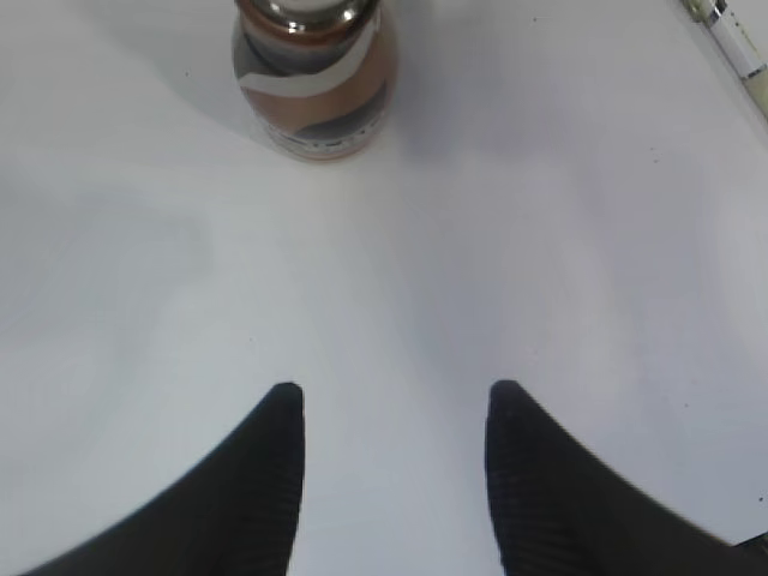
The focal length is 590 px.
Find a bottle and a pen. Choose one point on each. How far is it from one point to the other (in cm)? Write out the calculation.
Bottle: pixel (316, 60), depth ≈ 16.7 cm
Pen: pixel (735, 53), depth ≈ 29.2 cm
Offset in the image plane ≈ 19.6 cm
Depth offset = 29.2 - 16.7 = 12.5 cm
Straight-line distance = sqrt(offset in the image plane^2 + depth offset^2) = sqrt(19.6^2 + 12.5^2) = 23.2 cm
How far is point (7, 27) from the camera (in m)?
0.274
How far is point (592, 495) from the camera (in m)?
0.079
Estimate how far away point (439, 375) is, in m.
0.291
